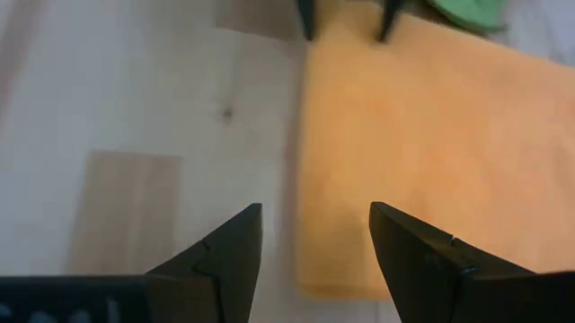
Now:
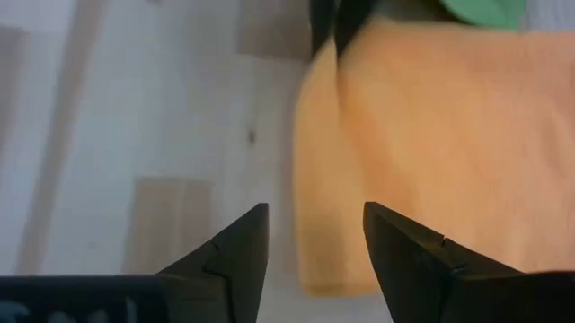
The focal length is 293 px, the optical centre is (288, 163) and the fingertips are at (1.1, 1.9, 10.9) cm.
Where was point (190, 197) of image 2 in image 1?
[156, 177]
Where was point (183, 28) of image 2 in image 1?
out of view
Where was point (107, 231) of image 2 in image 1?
[49, 215]
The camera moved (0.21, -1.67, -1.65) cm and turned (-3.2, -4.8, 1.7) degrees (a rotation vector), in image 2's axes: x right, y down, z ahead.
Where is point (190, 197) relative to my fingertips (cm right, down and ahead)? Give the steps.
Match in image 1: (156, 177)
Lens distortion: small
Without the rotation = (156, 177) rotated by (3.2, 4.8, -1.7) degrees = (185, 164)
Parallax in y = 164 - 197 = -33 px
Pixels from centre = 164 - 163 = 1 px
Depth = (focal length * move down - pixels from centre * move ahead) / parallax = (293 * (-1.67) - 1 * (-1.65)) / (-33) = (-489.31 - (-1.65)) / (-33) = -487.66 / (-33) = 14.8 cm
Right of the camera = (x - centre x) * depth / focal length = (190 - 288) * 14.8 / 293 = -5.0 cm
Down from the camera = (y - centre y) * depth / focal length = (197 - 163) * 14.8 / 293 = 1.7 cm
Offset = (right, down, depth) - fingertips = (-5.0, 1.7, 14.8) - (1.1, 1.9, 10.9) = (-6.1, -0.2, 3.9) cm
Between the fingers? no
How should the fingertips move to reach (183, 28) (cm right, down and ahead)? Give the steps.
Match in image 1: out of view, so can't triangulate
Depth by eye ≈ 16.7 cm
Right of the camera = (x - centre x) * depth / focal length = (183 - 288) * 16.7 / 293 = -6.0 cm
Down from the camera = (y - centre y) * depth / focal length = (28 - 163) * 16.7 / 293 = -7.7 cm
Offset = (right, down, depth) - fingertips = (-6.0, -7.7, 16.7) - (1.1, 1.9, 10.9) = (-7.1, -9.6, 5.8) cm
Between the fingers? no
